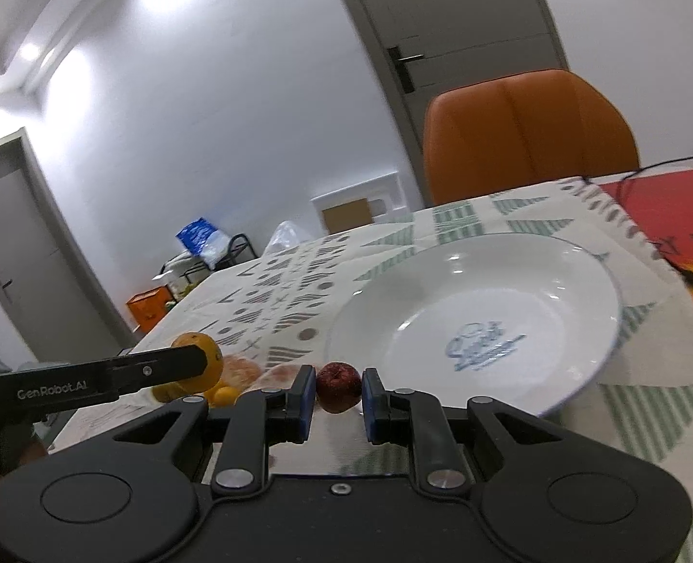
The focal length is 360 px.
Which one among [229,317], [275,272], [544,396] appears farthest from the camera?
[275,272]

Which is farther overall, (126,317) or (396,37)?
(126,317)

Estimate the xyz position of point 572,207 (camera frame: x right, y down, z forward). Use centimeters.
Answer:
(26.4, -8.8, 35.6)

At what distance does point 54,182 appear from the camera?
201.6 cm

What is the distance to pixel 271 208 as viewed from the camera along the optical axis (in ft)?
6.339

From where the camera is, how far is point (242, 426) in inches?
2.92

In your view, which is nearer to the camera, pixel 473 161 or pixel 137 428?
pixel 137 428

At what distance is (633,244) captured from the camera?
23.8 centimetres

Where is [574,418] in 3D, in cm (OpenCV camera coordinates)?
(13.0, 7.7, 16.5)

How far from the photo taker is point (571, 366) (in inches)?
7.04

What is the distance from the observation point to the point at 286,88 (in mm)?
1576

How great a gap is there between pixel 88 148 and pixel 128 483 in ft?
9.187

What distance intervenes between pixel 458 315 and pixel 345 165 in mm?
1566

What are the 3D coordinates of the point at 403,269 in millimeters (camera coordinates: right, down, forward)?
(50, -11, 319)

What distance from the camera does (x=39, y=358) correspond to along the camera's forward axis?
5.921 ft

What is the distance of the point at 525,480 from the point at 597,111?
0.800m

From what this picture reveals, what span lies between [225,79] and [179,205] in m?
0.846

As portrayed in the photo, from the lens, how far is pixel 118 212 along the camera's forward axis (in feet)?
7.136

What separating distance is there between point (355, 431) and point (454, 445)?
0.170 meters

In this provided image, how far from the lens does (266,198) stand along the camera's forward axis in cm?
190.8

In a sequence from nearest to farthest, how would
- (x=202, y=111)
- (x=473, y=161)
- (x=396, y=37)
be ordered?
(x=473, y=161)
(x=396, y=37)
(x=202, y=111)

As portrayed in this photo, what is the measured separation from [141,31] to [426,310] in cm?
229.7

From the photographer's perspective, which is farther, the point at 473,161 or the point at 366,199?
the point at 366,199
